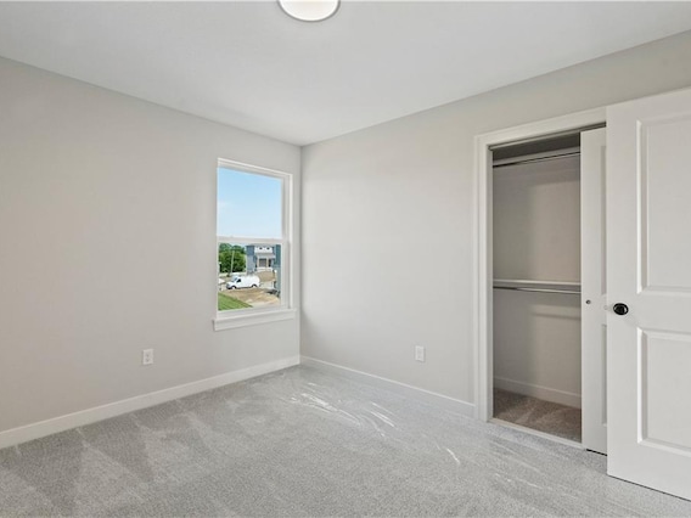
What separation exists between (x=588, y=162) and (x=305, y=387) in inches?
109

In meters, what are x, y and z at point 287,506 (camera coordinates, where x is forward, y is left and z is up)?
(1.89, 0.28, -1.18)

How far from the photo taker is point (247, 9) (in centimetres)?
197

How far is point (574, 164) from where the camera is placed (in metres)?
3.24

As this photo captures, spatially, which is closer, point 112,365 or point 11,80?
point 11,80

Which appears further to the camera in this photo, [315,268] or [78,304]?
[315,268]

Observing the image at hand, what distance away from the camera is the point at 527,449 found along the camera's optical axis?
8.06 ft

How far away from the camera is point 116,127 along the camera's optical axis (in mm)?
2919

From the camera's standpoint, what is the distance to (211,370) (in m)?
3.52

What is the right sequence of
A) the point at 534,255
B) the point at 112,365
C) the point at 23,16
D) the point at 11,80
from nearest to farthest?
the point at 23,16, the point at 11,80, the point at 112,365, the point at 534,255

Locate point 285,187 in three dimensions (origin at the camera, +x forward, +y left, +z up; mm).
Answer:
(4283, 652, 767)

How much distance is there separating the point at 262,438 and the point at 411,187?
223 cm

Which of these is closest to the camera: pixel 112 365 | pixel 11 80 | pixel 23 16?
pixel 23 16

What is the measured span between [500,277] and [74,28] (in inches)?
141

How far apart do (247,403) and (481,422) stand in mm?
1784

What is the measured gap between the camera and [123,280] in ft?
9.74

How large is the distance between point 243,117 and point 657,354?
3.32 metres

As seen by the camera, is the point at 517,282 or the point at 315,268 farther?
the point at 315,268

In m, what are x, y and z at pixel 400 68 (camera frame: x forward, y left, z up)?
(2.56, -0.35, 1.22)

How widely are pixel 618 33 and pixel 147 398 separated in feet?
12.9

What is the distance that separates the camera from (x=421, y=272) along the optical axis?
3.31m

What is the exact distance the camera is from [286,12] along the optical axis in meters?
1.98

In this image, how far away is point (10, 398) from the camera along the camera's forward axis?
96.5 inches
